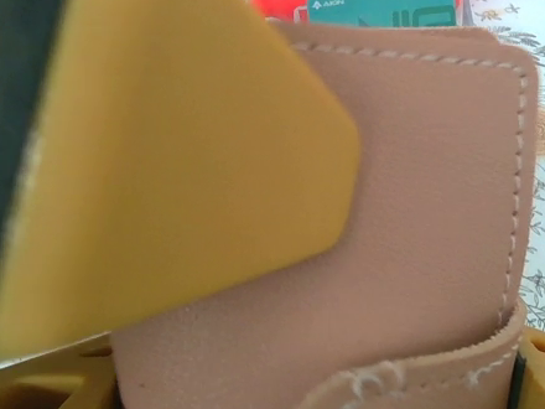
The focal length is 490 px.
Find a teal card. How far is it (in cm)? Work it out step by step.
Location: (416, 4)
Edges: (307, 12), (454, 1)
Size in pixels = sqrt((454 - 307)^2 + (12 - 1)^2) = 147 px
Actual size: about 8.6 cm
Distance = focal length * actual size / size in pixels = 490 * 8.6 / 147 = 28.7 cm
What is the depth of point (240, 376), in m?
0.065
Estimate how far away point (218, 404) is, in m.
0.066
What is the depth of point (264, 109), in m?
0.045
